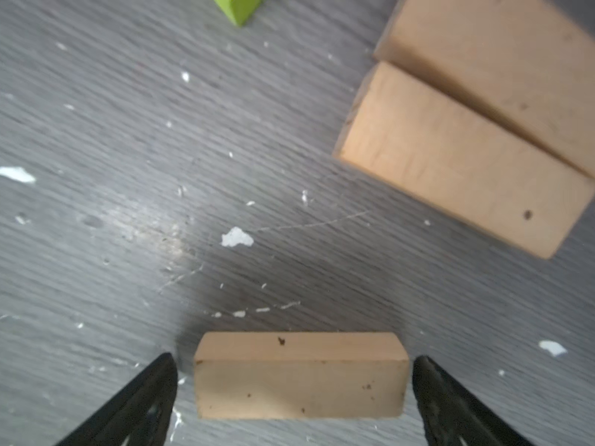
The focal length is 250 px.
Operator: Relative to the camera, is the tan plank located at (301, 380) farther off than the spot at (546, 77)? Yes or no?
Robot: yes
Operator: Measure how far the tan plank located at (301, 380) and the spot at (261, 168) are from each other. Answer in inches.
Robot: Estimated: 2.7 in.
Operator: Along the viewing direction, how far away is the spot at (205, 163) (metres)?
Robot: Looks like 0.082 m.
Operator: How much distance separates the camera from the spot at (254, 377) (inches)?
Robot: Approximately 3.4 in.
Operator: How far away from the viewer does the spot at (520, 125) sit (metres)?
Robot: I'd say 0.069 m.
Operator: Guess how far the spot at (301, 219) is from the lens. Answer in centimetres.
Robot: It's 8.7 cm away.
